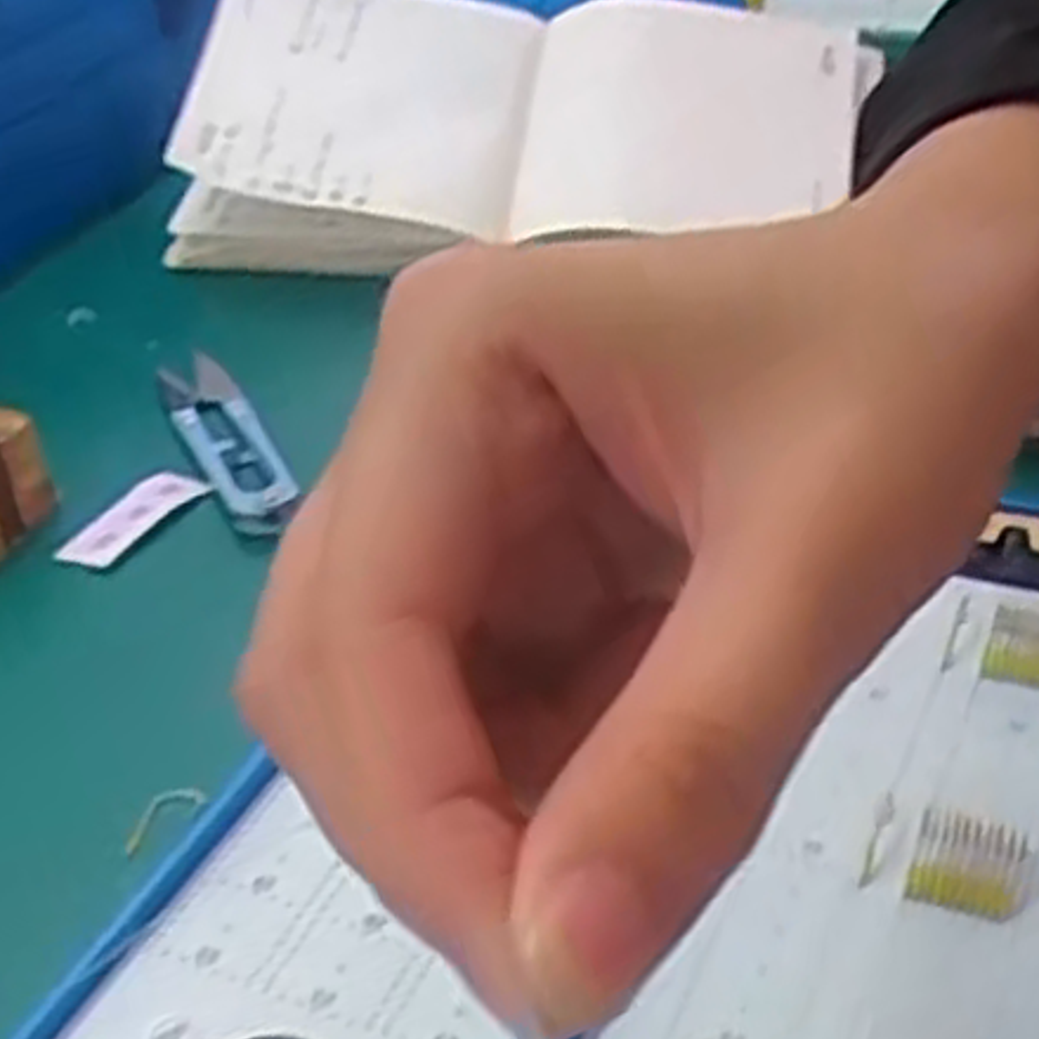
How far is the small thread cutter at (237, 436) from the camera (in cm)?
47.0
